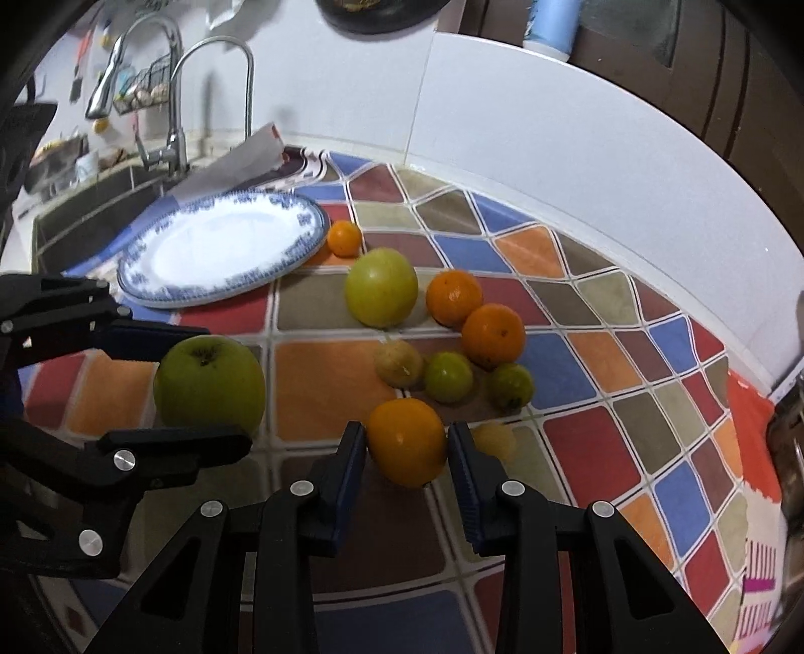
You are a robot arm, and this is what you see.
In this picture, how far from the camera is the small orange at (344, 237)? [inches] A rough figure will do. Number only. 10
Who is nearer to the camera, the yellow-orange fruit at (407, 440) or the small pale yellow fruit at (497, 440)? yellow-orange fruit
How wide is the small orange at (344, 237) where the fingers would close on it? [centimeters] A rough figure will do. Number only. 3
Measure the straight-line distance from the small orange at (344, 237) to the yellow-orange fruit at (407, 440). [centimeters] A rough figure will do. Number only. 19
